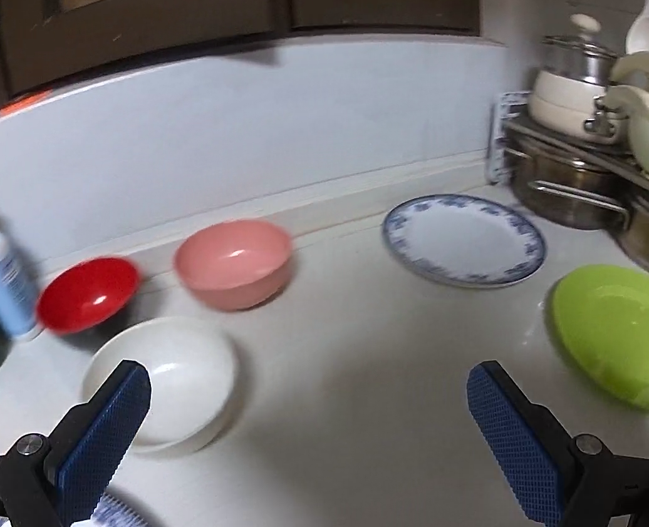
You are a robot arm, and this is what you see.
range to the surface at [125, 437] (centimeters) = 8.3
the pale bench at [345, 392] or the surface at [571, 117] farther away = surface at [571, 117]
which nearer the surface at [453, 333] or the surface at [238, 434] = surface at [238, 434]
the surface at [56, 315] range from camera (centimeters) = 33.1
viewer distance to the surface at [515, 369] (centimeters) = 30.9
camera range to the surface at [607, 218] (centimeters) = 47.9
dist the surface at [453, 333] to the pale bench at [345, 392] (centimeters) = 12.3
